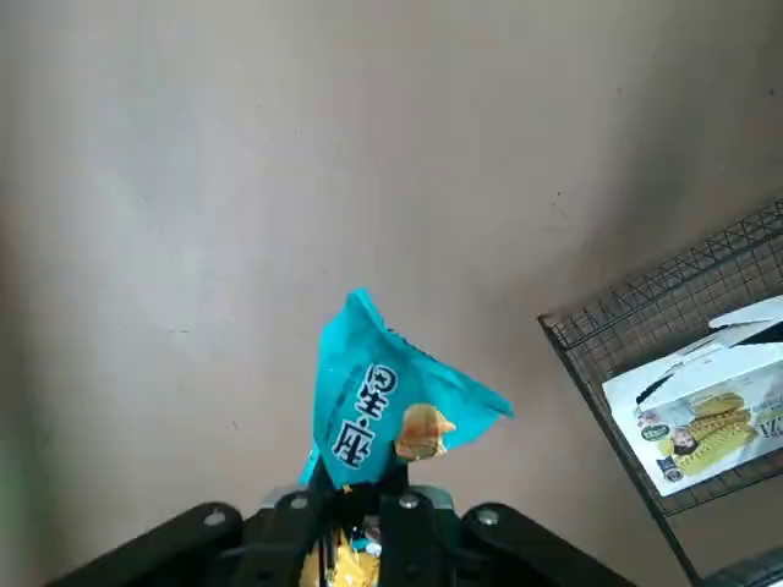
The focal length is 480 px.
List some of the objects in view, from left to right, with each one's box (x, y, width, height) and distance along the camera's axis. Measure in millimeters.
1. black wire basket: [538, 198, 245, 388]; 384 mm
2. white cardboard box: [603, 296, 180, 201]; 339 mm

